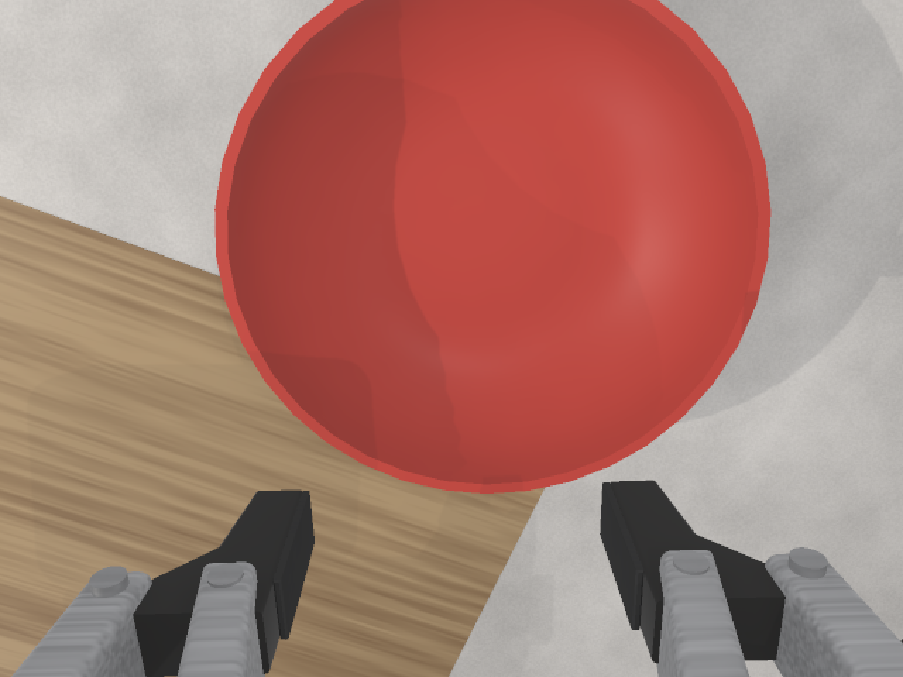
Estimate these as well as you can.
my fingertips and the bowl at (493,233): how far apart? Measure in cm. 10.8 centimetres away.
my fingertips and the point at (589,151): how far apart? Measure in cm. 12.0 centimetres away.
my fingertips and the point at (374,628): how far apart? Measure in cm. 16.9 centimetres away.
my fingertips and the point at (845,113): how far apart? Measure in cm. 16.2 centimetres away.
